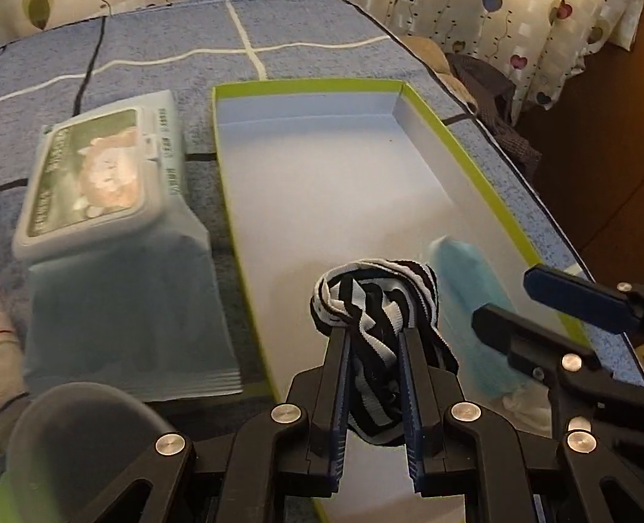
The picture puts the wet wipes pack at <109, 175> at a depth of thirteen centimetres.
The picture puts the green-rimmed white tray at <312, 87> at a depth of twenty-six centimetres.
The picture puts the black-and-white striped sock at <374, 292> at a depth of thirteen centimetres.
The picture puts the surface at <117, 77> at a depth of twenty-eight centimetres.
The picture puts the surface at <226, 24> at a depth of thirty-six centimetres.
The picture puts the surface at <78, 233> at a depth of eleven centimetres.
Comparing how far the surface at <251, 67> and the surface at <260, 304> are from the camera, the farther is the surface at <251, 67>.
